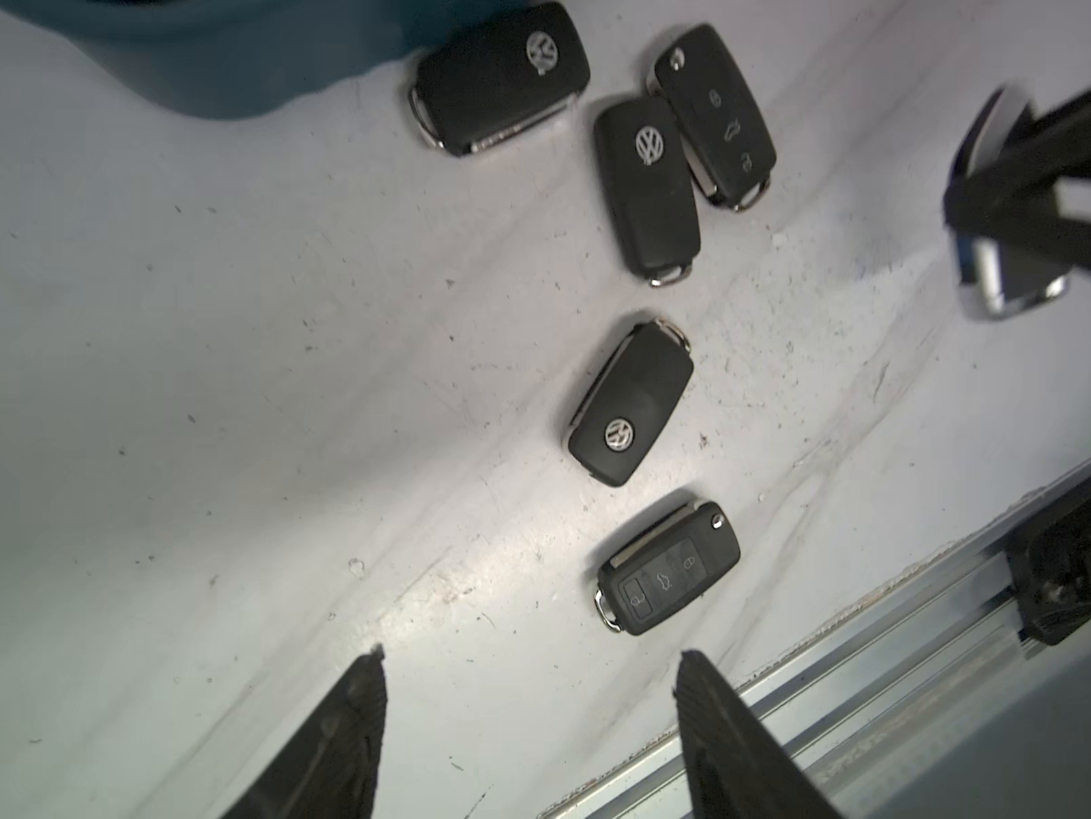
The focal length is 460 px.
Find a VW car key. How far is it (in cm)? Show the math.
Pixel: (639, 146)
Edges: (608, 201), (690, 182)
Span in pixels = √((690 - 608)² + (201 - 182)²) = 84 px
Real span ≈ 3.4 cm
Distance = focal length × real span / span in pixels = 460 × 3.4 / 84 = 18.6 cm
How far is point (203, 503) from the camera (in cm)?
16.5
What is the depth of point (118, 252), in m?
0.153
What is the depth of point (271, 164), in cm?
16.1
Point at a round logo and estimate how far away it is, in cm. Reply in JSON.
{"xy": [543, 55], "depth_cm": 16.6}
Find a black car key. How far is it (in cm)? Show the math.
Pixel: (507, 75)
Edges: (417, 120), (578, 38)
Span in pixels = √((578 - 417)² + (120 - 38)²) = 181 px
Real span ≈ 6.6 cm
Distance = focal length × real span / span in pixels = 460 × 6.6 / 181 = 16.8 cm
